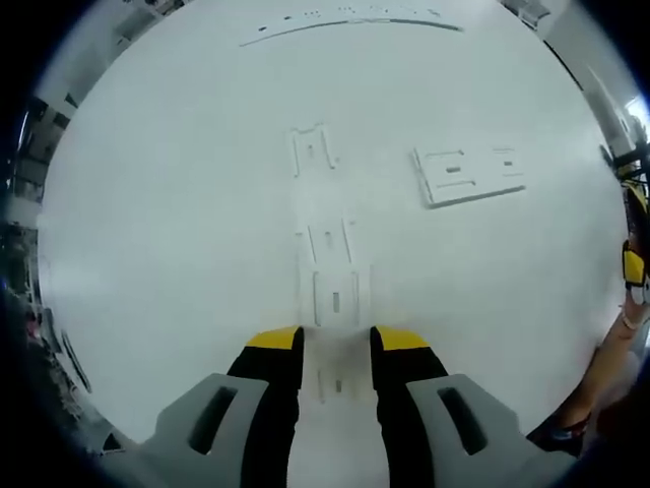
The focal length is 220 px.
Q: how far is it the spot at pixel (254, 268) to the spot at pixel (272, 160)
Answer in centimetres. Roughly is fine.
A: 8
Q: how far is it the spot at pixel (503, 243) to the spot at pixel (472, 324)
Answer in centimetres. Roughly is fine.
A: 7
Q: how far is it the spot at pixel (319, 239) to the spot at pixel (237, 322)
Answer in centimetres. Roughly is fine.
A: 8
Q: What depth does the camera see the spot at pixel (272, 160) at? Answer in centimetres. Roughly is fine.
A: 15
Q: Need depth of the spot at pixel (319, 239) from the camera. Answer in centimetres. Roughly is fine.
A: 14
